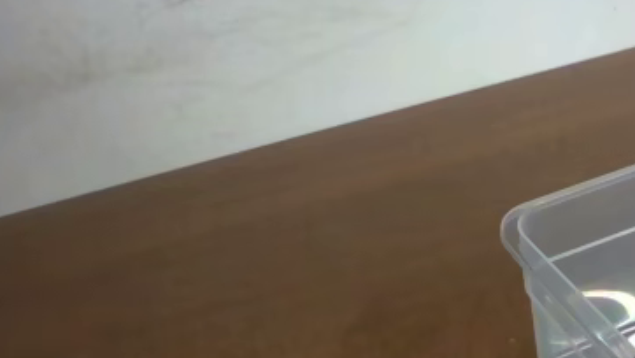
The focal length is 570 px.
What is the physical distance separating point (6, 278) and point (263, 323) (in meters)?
0.273

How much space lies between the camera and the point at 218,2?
1.862 feet

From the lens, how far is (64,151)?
0.615 meters

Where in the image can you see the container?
(560, 251)

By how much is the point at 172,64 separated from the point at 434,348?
40.1 centimetres

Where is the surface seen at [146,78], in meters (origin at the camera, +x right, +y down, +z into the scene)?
(-0.172, -0.102, 0.591)

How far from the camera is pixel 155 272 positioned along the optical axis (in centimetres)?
46.3

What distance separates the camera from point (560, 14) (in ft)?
2.008

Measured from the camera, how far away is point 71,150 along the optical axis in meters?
0.615

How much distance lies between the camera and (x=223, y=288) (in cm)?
42.4

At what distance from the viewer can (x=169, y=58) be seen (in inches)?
23.05

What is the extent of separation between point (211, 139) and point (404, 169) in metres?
0.227

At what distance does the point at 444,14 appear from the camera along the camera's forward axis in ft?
1.963

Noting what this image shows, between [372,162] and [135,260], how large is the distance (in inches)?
9.00

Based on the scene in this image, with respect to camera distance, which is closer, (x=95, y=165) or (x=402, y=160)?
(x=402, y=160)

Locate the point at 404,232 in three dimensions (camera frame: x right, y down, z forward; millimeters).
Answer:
(67, 41, 430)

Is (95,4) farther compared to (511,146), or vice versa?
(95,4)

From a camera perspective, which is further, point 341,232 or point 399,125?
point 399,125
